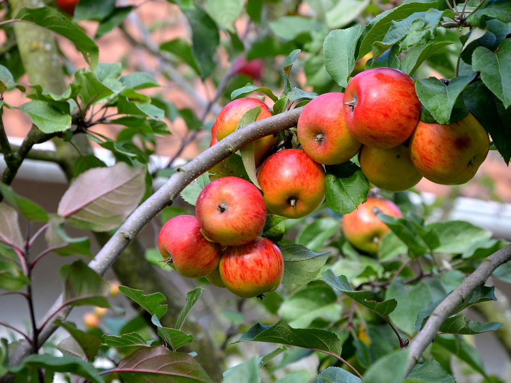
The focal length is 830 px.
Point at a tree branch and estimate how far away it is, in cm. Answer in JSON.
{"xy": [166, 201], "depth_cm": 68.6}
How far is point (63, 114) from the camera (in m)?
0.945
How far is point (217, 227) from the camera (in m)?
0.697
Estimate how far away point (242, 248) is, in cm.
72.8
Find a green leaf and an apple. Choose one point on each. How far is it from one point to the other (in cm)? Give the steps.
Green leaf: pixel (294, 336), depth ~ 75.3 cm
Apple: pixel (381, 107), depth ~ 68.7 cm
Gap in the image plane ~ 21.5 cm
Depth gap = 75.3 - 68.7 = 6.6 cm
Distance = sqrt(gap in the image plane**2 + depth gap**2) = sqrt(21.5**2 + 6.6**2) = 22.5 cm
